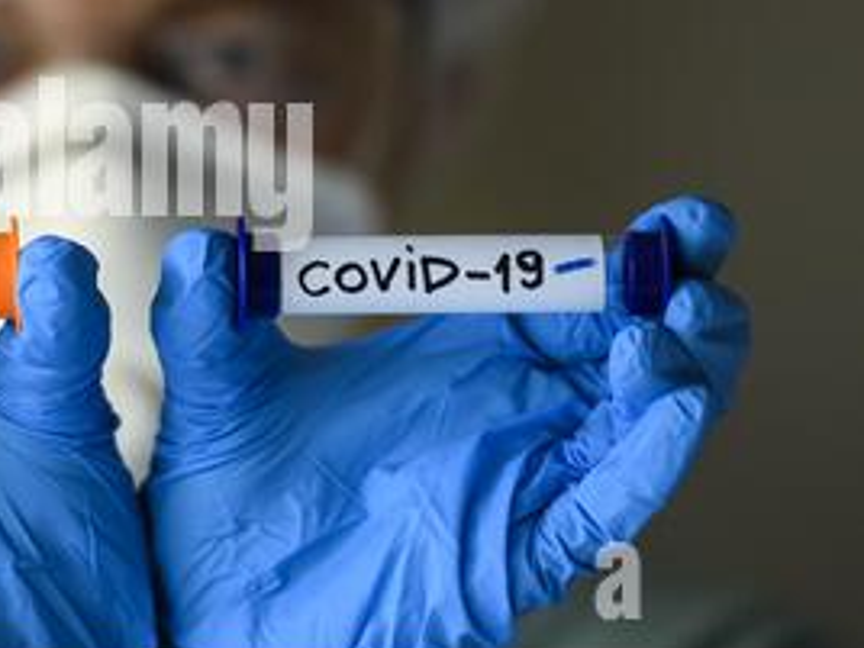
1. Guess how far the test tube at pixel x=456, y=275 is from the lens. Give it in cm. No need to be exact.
about 45 cm
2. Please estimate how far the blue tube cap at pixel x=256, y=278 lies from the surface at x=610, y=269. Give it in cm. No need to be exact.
about 6 cm
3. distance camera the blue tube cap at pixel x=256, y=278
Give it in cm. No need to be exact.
about 46 cm
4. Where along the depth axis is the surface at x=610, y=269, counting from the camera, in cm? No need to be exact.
about 46 cm
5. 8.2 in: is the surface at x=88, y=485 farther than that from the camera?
yep
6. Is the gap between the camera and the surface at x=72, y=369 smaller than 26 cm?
nope
